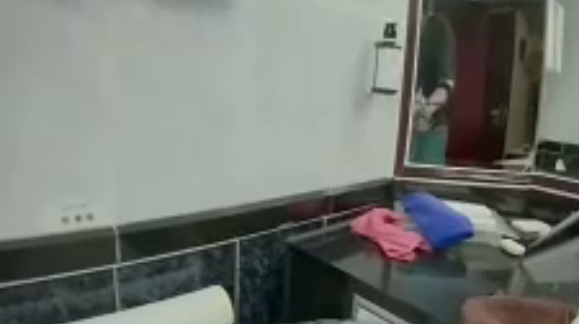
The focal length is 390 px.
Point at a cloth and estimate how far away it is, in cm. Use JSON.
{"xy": [382, 227], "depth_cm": 82.4}
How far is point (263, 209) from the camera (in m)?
0.742
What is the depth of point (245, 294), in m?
0.741
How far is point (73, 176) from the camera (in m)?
0.501
